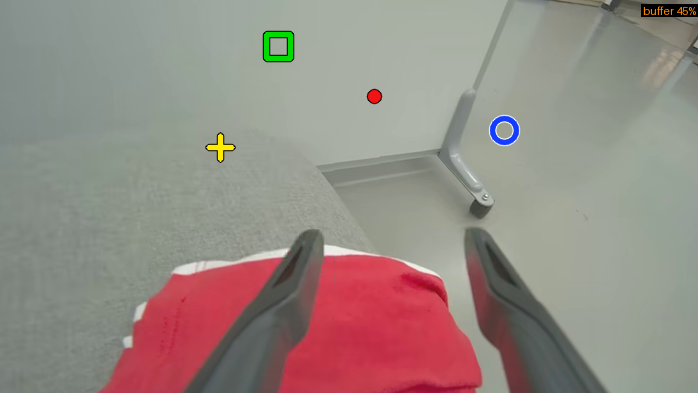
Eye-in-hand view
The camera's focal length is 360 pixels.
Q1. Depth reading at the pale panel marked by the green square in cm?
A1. around 56.0 cm

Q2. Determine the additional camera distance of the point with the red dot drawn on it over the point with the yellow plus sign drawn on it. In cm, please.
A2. around 39.0 cm

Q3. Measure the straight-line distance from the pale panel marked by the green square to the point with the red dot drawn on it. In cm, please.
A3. around 21.8 cm

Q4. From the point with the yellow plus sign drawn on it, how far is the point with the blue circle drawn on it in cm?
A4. around 114.9 cm

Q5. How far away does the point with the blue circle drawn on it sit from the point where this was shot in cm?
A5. around 123.3 cm

